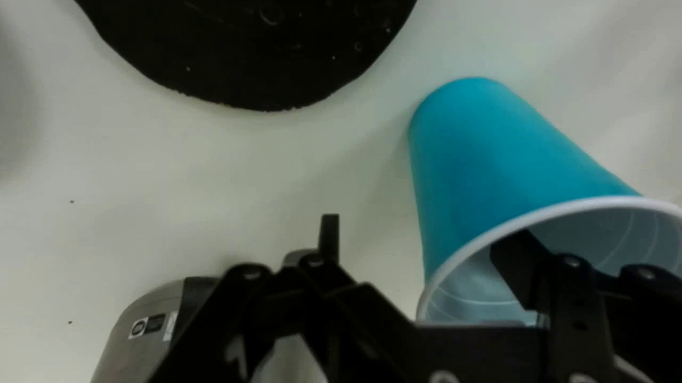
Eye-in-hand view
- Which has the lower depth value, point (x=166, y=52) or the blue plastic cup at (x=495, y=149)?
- the blue plastic cup at (x=495, y=149)
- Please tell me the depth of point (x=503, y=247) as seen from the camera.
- approximately 155 millimeters
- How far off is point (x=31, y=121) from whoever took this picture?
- approximately 210 millimeters
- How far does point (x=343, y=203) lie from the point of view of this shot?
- approximately 253 millimeters
